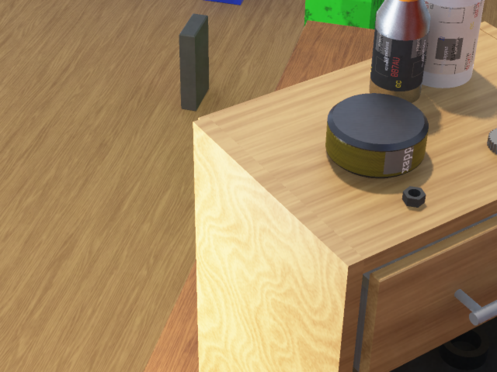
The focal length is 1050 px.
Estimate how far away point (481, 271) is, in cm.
87.6
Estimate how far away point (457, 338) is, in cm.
108.6
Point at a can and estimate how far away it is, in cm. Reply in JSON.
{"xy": [377, 136], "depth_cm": 86.1}
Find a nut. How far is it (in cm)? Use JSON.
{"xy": [414, 197], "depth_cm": 84.0}
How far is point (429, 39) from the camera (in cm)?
96.1
